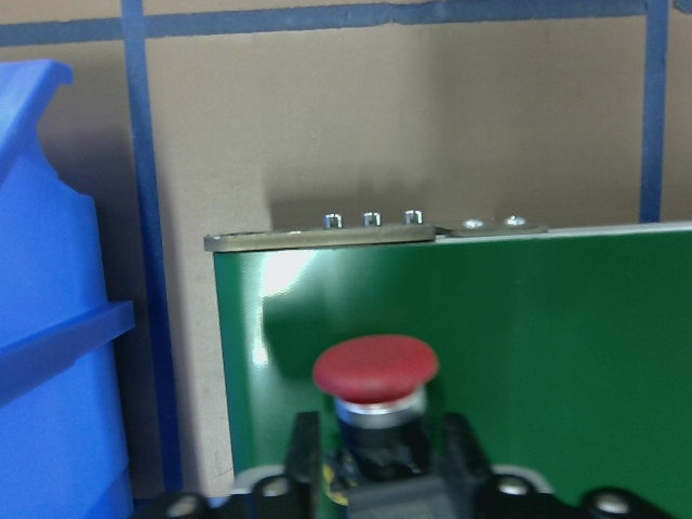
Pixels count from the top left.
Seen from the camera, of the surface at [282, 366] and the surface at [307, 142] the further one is the surface at [307, 142].
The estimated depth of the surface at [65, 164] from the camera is 0.242 m.
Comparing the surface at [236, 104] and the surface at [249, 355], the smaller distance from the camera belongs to the surface at [249, 355].
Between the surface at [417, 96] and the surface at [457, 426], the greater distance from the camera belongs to the surface at [417, 96].
